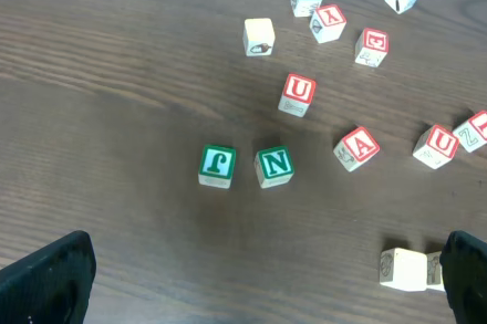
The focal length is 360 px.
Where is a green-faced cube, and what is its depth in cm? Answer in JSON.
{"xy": [216, 168], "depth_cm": 32.8}
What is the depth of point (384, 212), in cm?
36.1
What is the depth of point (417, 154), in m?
0.387
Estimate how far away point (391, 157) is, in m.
0.390
